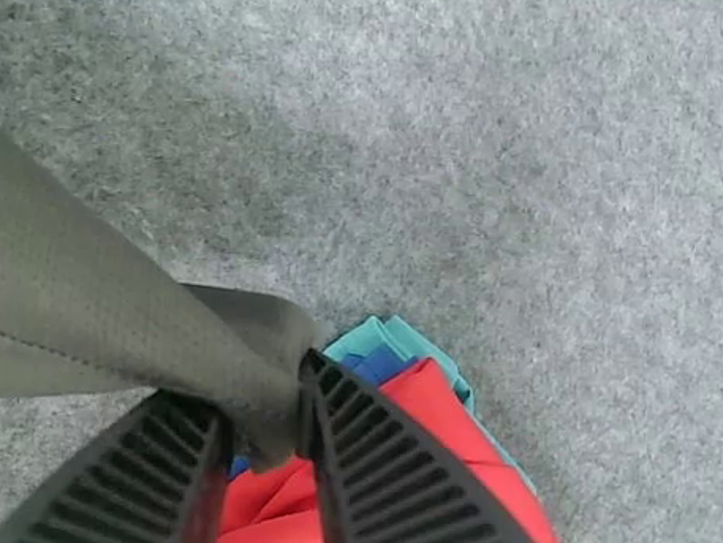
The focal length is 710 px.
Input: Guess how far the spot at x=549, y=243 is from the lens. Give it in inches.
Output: approximately 13.8in
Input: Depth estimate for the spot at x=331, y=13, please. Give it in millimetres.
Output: approximately 292mm
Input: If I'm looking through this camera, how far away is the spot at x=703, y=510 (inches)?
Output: approximately 16.4in
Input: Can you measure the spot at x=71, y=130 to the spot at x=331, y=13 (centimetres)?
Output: approximately 11.5cm
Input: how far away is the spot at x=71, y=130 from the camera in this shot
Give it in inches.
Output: approximately 10.2in
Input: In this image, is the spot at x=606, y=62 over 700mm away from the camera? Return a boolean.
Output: false
